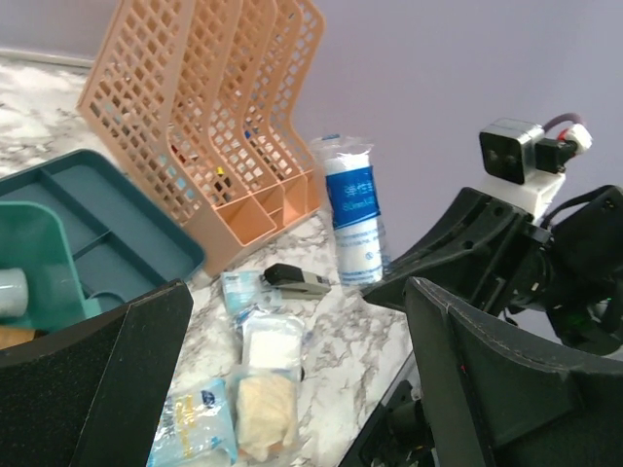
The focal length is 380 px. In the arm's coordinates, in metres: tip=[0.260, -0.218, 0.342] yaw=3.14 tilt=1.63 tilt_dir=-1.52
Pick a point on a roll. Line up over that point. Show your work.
Roll: at (352, 208)
Spot straight below the gripper: (67, 465)
Error right in the image ≈ 0.050 m
Error up in the image ≈ 0.090 m
Image right, in the arm's axes = (cos(yaw), sin(yaw)) = (cos(3.14), sin(3.14)) = (-1.000, 0.002)
Image up, in the arm's axes = (-sin(yaw), cos(yaw)) = (-0.002, -1.000)
Move = error right × image right + error up × image up = 0.050 × (-1.000, 0.002) + 0.090 × (-0.002, -1.000) = (-0.050, -0.090) m
Goal = tip + move = (0.260, -0.218) + (-0.050, -0.090) = (0.210, -0.308) m
Distance to move = √((-0.050)² + (-0.090)²) = 0.103 m
Already lined up (within 0.02 m)? 0.103 ≥ 0.02, so no
